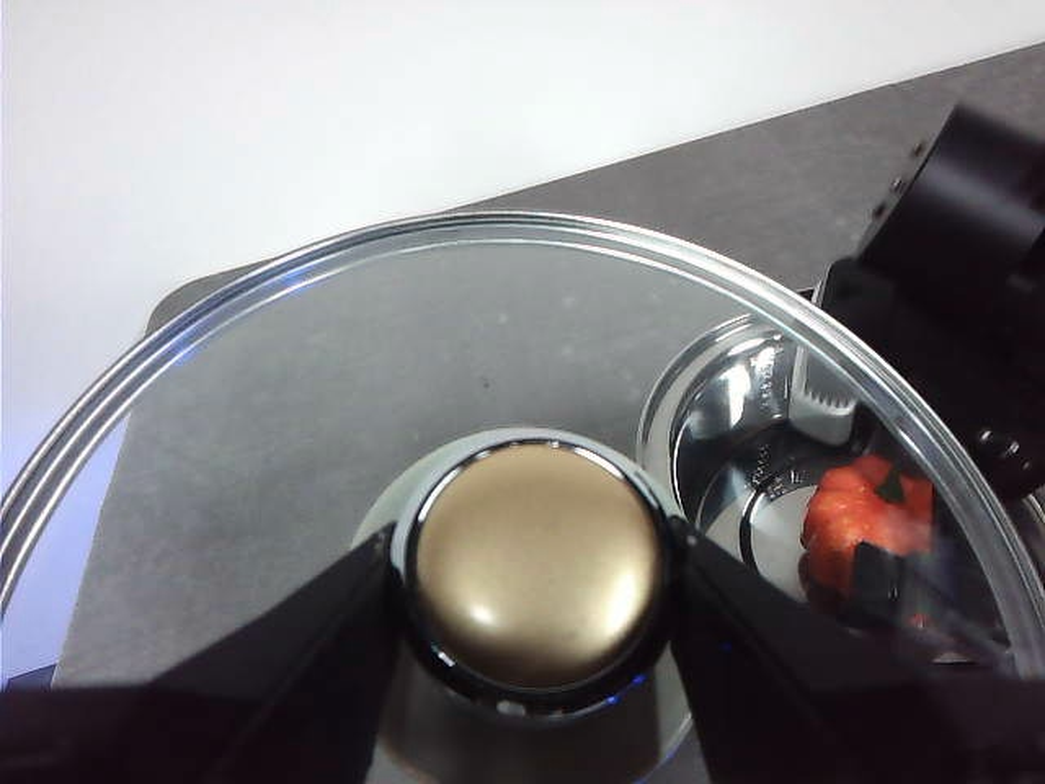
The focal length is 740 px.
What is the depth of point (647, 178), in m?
0.811
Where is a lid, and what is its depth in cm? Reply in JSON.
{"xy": [226, 461], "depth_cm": 64.6}
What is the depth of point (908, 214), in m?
0.253
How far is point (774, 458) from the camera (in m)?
0.445
